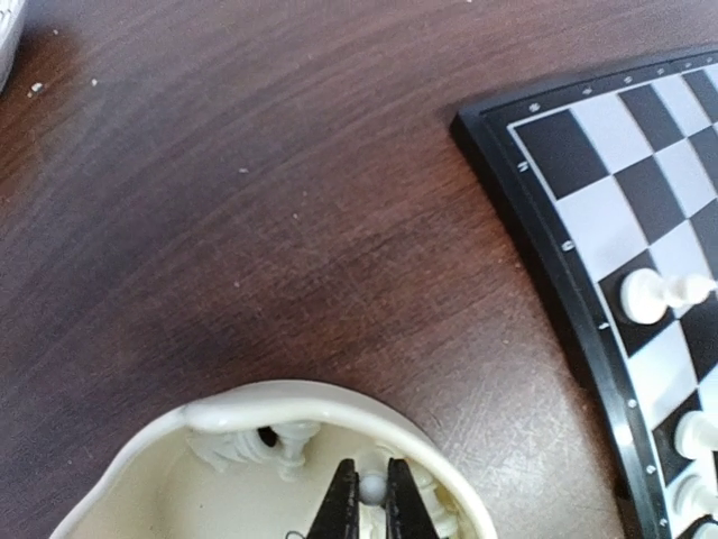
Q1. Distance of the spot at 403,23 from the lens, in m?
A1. Depth: 0.149 meters.

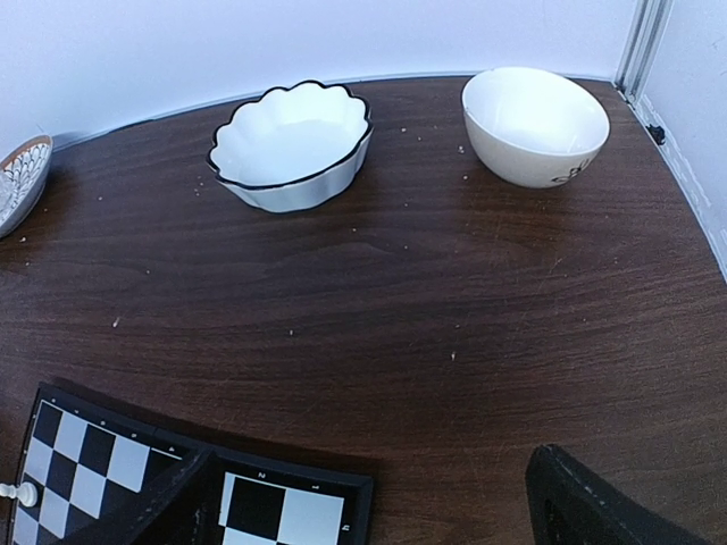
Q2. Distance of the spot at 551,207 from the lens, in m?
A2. Depth: 0.283 meters.

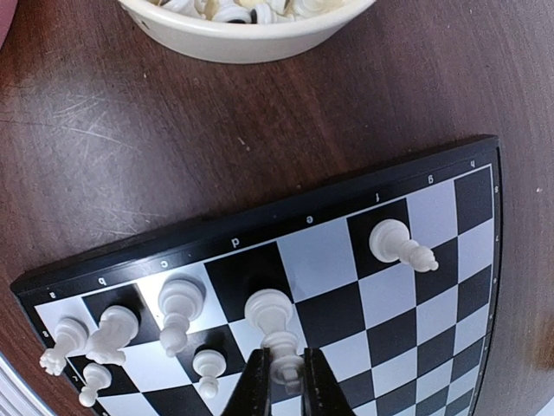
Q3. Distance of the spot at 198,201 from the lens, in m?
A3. Depth: 0.128 meters.

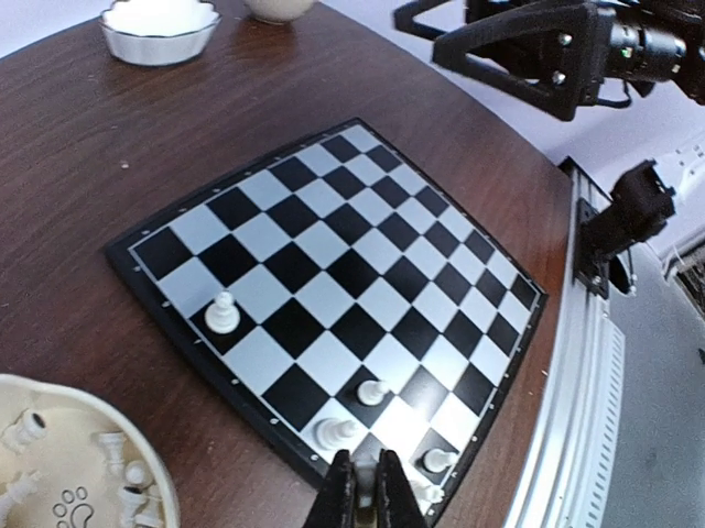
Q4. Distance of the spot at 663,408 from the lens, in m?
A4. Depth: 0.381 meters.

